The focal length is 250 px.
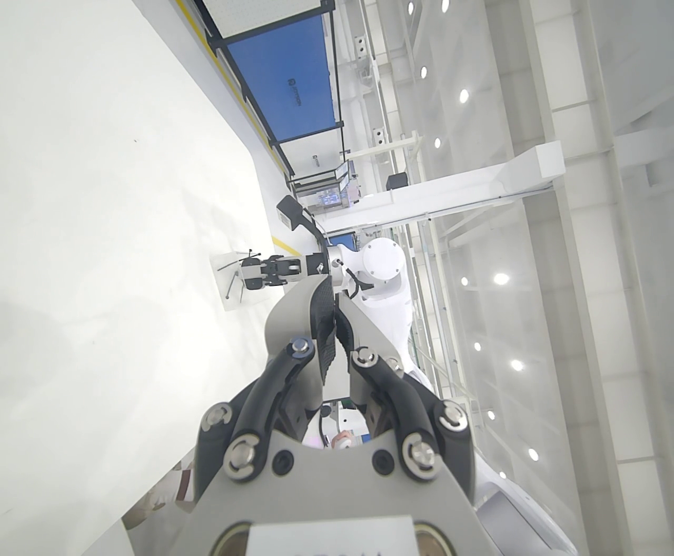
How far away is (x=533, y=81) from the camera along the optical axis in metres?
2.110

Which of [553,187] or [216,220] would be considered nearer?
[216,220]

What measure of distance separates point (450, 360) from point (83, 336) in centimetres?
496.6

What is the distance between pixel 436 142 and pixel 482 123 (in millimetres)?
892

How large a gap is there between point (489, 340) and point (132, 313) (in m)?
4.111

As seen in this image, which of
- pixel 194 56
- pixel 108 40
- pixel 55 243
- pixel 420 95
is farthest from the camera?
pixel 420 95

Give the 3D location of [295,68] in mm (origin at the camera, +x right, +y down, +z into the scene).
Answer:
(-269, -1783, 1884)

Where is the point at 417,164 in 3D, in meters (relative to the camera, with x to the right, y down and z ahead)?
(1.433, -2.097, 3.926)

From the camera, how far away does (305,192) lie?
3498mm

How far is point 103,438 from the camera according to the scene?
190 millimetres

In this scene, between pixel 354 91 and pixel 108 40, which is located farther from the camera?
pixel 354 91

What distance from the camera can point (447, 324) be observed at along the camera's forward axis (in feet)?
14.203

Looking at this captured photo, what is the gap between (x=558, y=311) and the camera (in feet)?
7.959

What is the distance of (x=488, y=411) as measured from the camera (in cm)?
378.6

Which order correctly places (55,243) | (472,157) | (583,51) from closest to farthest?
(55,243) → (583,51) → (472,157)

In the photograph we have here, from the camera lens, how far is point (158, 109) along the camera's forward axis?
0.324 m

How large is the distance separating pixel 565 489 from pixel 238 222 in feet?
14.398

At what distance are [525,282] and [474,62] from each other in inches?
99.84

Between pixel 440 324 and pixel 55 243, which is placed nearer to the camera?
pixel 55 243

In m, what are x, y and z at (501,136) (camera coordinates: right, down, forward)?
(1.838, -1.670, 2.529)

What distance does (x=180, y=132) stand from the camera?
370mm

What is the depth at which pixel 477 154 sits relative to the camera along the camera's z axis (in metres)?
2.885

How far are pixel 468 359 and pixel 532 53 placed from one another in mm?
3831
